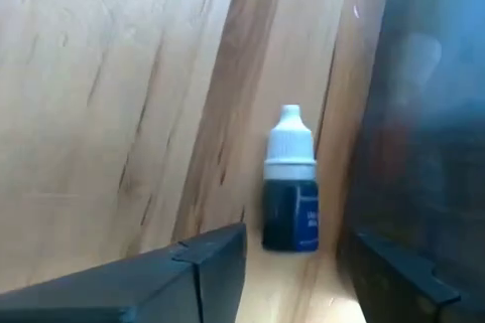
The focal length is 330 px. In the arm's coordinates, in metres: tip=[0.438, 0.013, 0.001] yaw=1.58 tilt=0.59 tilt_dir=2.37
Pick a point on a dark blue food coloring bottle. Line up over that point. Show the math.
Dark blue food coloring bottle: pixel (292, 205)
Going straight down, the gripper lands at: (300, 238)
Gap right in the picture ≈ -0.004 m
Gap up in the picture ≈ 0.011 m
Picture right, in the arm's axes = (cos(yaw), sin(yaw)) = (cos(1.58), sin(1.58)) = (-0.009, 1.000)
Picture up, in the arm's axes = (-sin(yaw), cos(yaw)) = (-1.000, -0.009)
Move = gap right * picture right + gap up * picture up = -0.004 * (-0.009, 1.000) + 0.011 * (-1.000, -0.009) = (-0.011, -0.004) m
Target = tip + move = (0.438, 0.013) + (-0.011, -0.004) = (0.427, 0.009) m
Distance to move = sqrt((-0.011)^2 + (-0.004)^2) = 0.012 m
Already lined up (within 0.02 m)? 0.012 < 0.02, so yes
